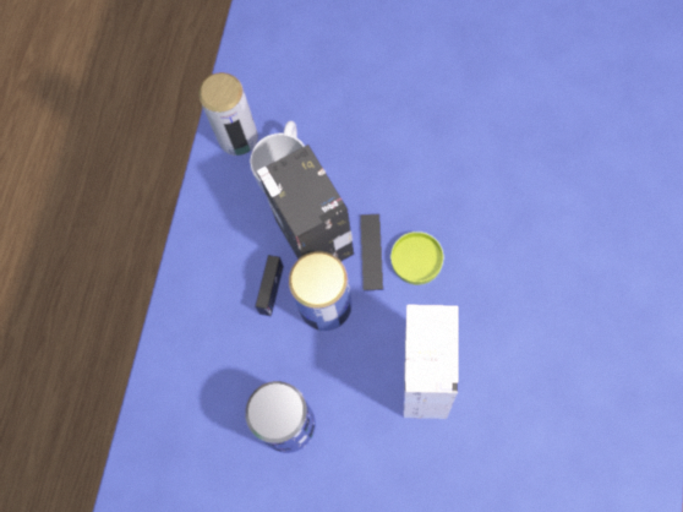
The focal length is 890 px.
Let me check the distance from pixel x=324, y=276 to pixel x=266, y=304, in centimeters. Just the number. 11.2
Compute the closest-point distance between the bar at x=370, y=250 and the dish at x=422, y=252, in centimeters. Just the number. 1.2
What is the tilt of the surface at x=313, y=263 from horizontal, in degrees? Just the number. 0
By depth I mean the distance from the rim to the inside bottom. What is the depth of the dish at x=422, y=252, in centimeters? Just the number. 1.5
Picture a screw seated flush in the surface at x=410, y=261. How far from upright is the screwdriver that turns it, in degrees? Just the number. 0
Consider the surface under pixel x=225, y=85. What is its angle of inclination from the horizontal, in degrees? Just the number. 0
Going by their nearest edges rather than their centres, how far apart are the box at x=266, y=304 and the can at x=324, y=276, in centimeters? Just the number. 3.0
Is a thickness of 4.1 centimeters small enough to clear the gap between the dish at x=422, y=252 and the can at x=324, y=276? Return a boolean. True
